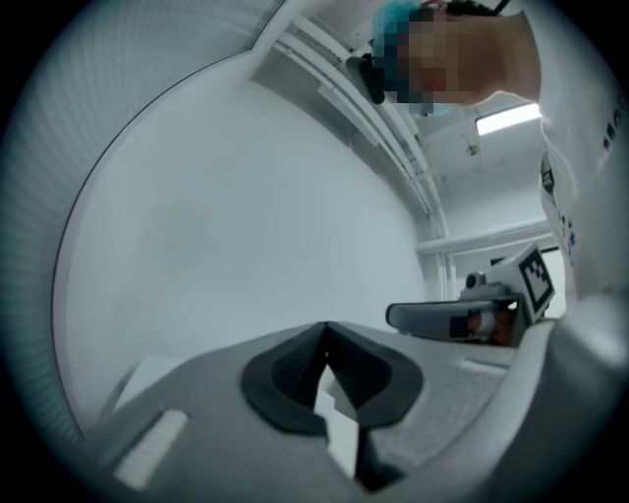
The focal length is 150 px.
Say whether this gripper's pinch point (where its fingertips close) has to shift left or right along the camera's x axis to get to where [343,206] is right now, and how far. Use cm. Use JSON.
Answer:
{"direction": "right", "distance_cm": 18.5}

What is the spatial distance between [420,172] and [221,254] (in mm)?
2459

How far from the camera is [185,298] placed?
0.404 meters

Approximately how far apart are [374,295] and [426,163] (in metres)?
1.826

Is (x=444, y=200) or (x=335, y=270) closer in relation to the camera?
(x=335, y=270)

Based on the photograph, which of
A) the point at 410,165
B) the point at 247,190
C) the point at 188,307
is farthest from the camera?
the point at 410,165

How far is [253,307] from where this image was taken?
56.5cm

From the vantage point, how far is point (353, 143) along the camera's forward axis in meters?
1.506

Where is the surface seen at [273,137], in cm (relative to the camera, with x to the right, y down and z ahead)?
(-28.2, -72.0, 78.1)

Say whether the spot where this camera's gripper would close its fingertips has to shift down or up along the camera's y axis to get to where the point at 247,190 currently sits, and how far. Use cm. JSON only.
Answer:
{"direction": "up", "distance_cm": 34.1}

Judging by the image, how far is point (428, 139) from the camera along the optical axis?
1.578m

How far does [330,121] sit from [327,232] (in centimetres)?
131.7

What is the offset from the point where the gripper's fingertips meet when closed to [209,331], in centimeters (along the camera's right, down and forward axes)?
(-40.7, 24.4, 32.4)

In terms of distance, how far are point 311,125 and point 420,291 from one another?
9.250ft

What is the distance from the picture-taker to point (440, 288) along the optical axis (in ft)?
7.133

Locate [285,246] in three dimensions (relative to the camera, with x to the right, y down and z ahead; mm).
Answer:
(-163, -23, 724)

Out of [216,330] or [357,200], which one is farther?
[357,200]

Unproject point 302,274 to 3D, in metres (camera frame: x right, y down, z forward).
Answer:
(-0.084, 0.124, 0.759)

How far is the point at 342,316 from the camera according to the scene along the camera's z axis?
0.899 m

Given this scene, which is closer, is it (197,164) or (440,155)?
(197,164)

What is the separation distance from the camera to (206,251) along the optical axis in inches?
19.09

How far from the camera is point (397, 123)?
1118 millimetres

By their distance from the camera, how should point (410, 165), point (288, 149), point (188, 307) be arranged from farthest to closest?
point (410, 165), point (288, 149), point (188, 307)

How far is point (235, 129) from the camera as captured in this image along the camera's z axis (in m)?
0.614

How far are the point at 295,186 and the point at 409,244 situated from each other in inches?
81.56

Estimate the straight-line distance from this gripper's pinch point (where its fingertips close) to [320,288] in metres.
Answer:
0.733

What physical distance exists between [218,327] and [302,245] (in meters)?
0.544
